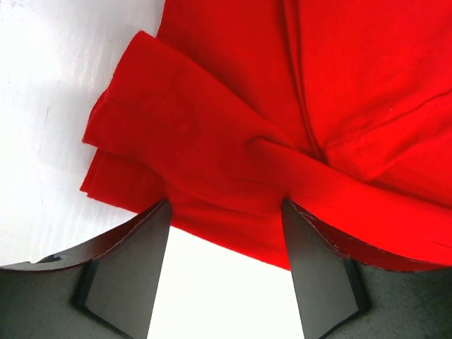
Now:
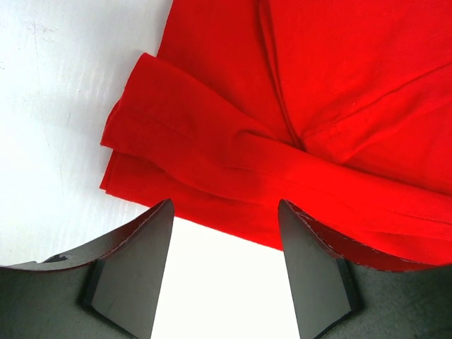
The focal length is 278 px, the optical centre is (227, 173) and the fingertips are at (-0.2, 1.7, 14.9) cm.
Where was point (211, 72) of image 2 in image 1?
[221, 60]
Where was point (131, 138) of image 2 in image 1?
[120, 137]
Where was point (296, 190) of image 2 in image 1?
[313, 207]
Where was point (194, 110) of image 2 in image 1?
[198, 106]
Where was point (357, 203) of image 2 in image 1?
[383, 227]
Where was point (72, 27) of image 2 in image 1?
[47, 2]
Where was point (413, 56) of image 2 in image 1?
out of view
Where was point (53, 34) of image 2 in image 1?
[23, 10]
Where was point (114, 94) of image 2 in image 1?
[101, 85]
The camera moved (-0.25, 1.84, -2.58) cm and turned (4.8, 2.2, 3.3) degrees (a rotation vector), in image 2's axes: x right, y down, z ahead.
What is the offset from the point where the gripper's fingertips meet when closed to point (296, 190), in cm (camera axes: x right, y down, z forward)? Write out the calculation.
Same point in image 1: (313, 207)
Lens distortion: small
Corrected for the turn = (313, 207) rotated by (-4.8, -2.2, -3.3) degrees = (305, 226)
Shift in y = 226 - 190 = 36 px
Pixels from centre = 226 - 173 = 53 px
Depth = (focal length · move down - pixels from centre · move ahead) / shift = (278 · 1.84 - 53 · (-2.58)) / 36 = (511.52 - (-136.74)) / 36 = 648.26 / 36 = 18.0 cm
Right of the camera = (x - centre x) · depth / focal length = (296 - 227) · 18.0 / 278 = 4.5 cm
Down from the camera = (y - centre y) · depth / focal length = (190 - 173) · 18.0 / 278 = 1.1 cm
Offset = (right, down, depth) - fingertips = (4.5, 1.1, 18.0) - (-0.2, 1.7, 14.9) = (4.7, -0.6, 3.1) cm
Between the fingers? no
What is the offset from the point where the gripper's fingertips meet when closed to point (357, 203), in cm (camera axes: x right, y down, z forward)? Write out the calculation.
Same point in image 1: (383, 227)
Lens distortion: small
Corrected for the turn = (383, 227) rotated by (-4.8, -2.2, -3.3) degrees = (375, 241)
Shift in y = 241 - 203 = 38 px
Pixels from centre = 241 - 173 = 68 px
Depth = (focal length · move down - pixels from centre · move ahead) / shift = (278 · 1.84 - 68 · (-2.58)) / 38 = (511.52 - (-175.44)) / 38 = 686.96 / 38 = 18.1 cm
Right of the camera = (x - centre x) · depth / focal length = (357 - 227) · 18.1 / 278 = 8.5 cm
Down from the camera = (y - centre y) · depth / focal length = (203 - 173) · 18.1 / 278 = 2.0 cm
Offset = (right, down, depth) - fingertips = (8.5, 2.0, 18.1) - (-0.2, 1.7, 14.9) = (8.7, 0.3, 3.2) cm
Between the fingers? no
